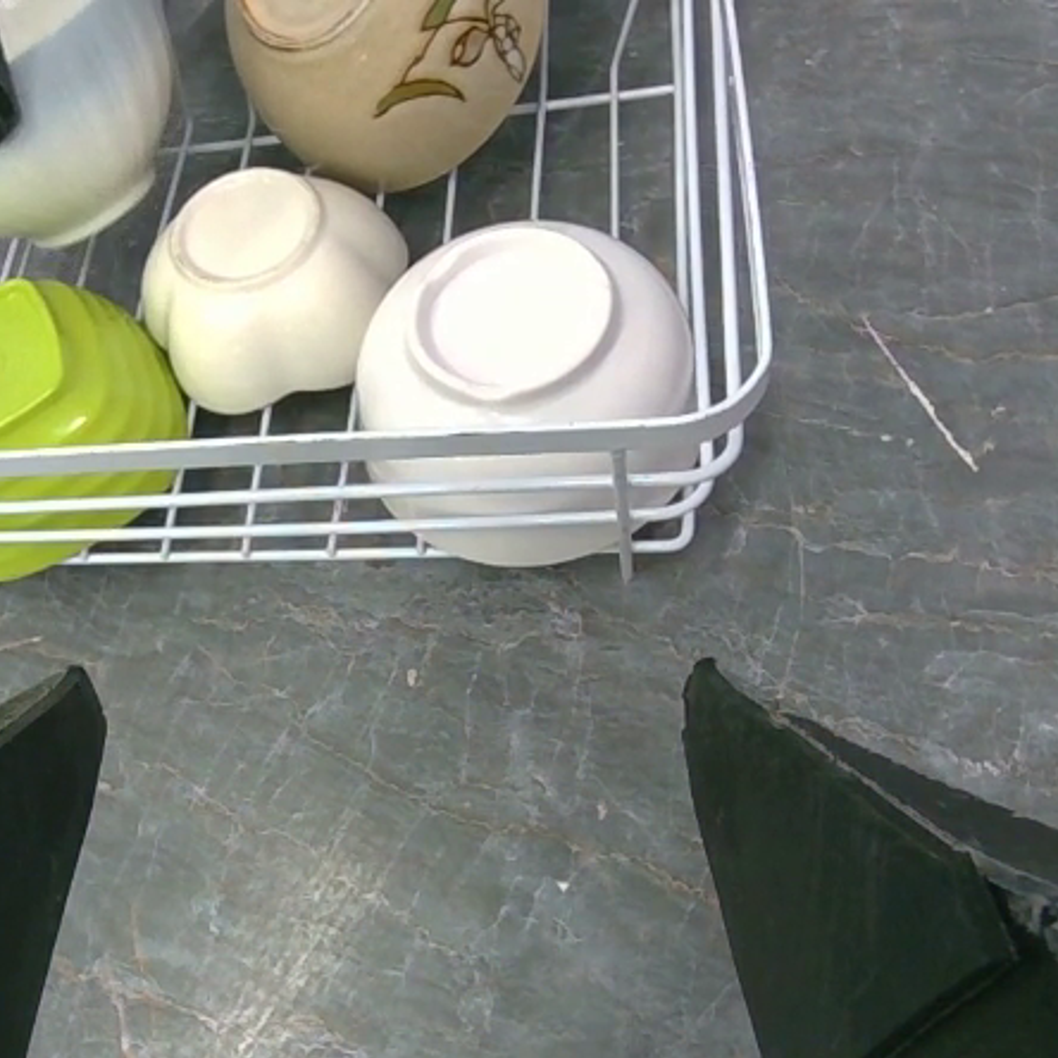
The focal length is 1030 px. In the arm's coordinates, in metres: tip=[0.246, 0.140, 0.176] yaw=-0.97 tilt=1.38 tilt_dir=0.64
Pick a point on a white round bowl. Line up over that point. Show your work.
White round bowl: pixel (527, 332)
Spot straight below the gripper: (529, 901)
Offset right in the image ≈ 0.018 m
Offset up in the image ≈ 0.137 m
Image right, in the arm's axes = (cos(yaw), sin(yaw)) = (cos(-0.97), sin(-0.97)) = (0.565, -0.825)
Image up, in the arm's axes = (-sin(yaw), cos(yaw)) = (0.825, 0.565)
Move = offset right × image right + offset up × image up = 0.018 × (0.565, -0.825) + 0.137 × (0.825, 0.565) = (0.123, 0.063) m
Target = tip + move = (0.246, 0.140) + (0.123, 0.063) = (0.369, 0.203) m
Length of the move = √(0.123² + 0.063²) = 0.138 m
Lined up already (within 0.02 m)? 0.138 ≥ 0.02, so no
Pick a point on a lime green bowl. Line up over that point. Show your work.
Lime green bowl: pixel (29, 370)
Spot straight below the gripper: (529, 901)
Offset right in the image ≈ -0.142 m
Offset up in the image ≈ 0.158 m
Image right, in the arm's axes = (cos(yaw), sin(yaw)) = (cos(-0.97), sin(-0.97)) = (0.565, -0.825)
Image up, in the arm's axes = (-sin(yaw), cos(yaw)) = (0.825, 0.565)
Move = offset right × image right + offset up × image up = -0.142 × (0.565, -0.825) + 0.158 × (0.825, 0.565) = (0.050, 0.206) m
Target = tip + move = (0.246, 0.140) + (0.050, 0.206) = (0.296, 0.346) m
Length of the move = √(0.050² + 0.206²) = 0.212 m
Lined up already (within 0.02 m)? 0.212 ≥ 0.02, so no
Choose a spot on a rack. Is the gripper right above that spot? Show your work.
Rack: pixel (303, 453)
Spot straight below the gripper: (529, 901)
Offset right in the image ≈ -0.034 m
Offset up in the image ≈ 0.083 m
Image right, in the arm's axes = (cos(yaw), sin(yaw)) = (cos(-0.97), sin(-0.97)) = (0.565, -0.825)
Image up, in the arm's axes = (-sin(yaw), cos(yaw)) = (0.825, 0.565)
Move = offset right × image right + offset up × image up = -0.034 × (0.565, -0.825) + 0.083 × (0.825, 0.565) = (0.049, 0.075) m
Target = tip + move = (0.246, 0.140) + (0.049, 0.075) = (0.295, 0.215) m
Length of the move = √(0.049² + 0.075²) = 0.090 m
Lined up (within 0.02 m)? 0.090 ≥ 0.02, so no
